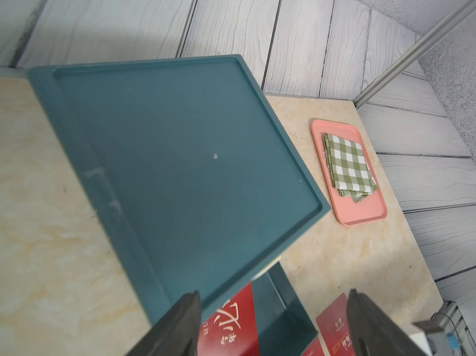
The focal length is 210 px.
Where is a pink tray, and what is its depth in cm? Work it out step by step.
Position in the image: (353, 213)
Endpoints: (335, 122), (363, 222)
Size in pixels = sqrt((363 - 335)^2 + (222 - 122)^2) = 104 px
True size: about 29.9 cm
Depth = focal length * true size / size in pixels = 210 * 29.9 / 104 = 60.4 cm
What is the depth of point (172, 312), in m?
0.077
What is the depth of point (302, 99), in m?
0.635
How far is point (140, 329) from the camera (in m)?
0.288
